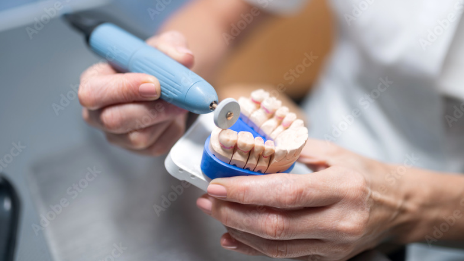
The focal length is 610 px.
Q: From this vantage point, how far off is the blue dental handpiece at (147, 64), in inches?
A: 16.6 in
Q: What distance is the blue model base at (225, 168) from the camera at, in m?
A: 0.379 m
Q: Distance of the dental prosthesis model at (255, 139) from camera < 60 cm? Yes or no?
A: yes
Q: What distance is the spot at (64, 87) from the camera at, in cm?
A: 62.3 cm
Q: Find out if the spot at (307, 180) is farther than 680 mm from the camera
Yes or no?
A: no
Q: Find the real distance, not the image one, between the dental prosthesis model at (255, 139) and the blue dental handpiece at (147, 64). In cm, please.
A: 10.1 cm
